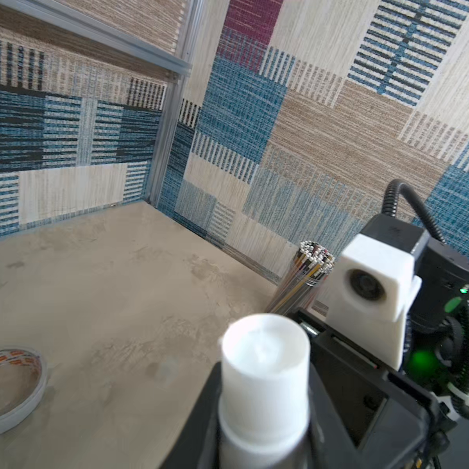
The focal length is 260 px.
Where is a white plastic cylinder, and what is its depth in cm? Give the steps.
Position in the image: (264, 411)
Edge pixels: (222, 391), (307, 391)
Size in the image = 307 - 222 = 85 px
Physical size ≈ 2.2 cm
Depth = focal length * physical size / size in the image = 260 * 2.2 / 85 = 6.7 cm
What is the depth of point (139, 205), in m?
0.779
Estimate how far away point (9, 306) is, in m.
0.393
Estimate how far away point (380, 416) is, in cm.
13.1
